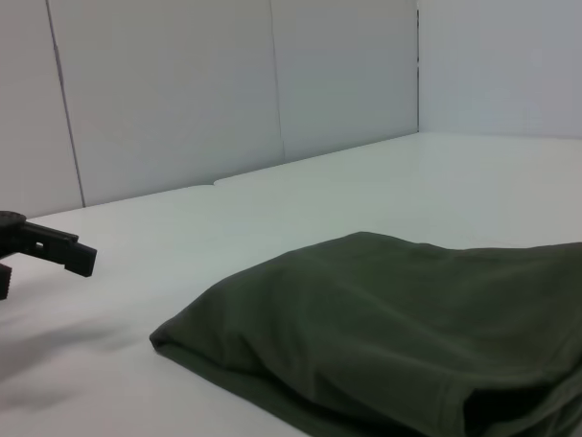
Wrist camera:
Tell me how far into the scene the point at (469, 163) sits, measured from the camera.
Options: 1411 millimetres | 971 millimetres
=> 971 millimetres
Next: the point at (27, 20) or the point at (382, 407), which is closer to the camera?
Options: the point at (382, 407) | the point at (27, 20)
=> the point at (382, 407)
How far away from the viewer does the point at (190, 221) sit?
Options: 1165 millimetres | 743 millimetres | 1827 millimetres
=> 743 millimetres
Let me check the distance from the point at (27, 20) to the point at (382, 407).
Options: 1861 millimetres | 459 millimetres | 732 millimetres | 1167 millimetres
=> 732 millimetres
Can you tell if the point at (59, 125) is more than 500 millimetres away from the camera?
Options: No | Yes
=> Yes
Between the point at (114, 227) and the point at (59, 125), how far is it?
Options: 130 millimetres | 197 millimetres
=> 197 millimetres
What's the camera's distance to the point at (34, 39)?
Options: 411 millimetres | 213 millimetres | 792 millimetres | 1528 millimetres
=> 792 millimetres
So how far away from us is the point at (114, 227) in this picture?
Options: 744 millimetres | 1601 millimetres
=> 744 millimetres
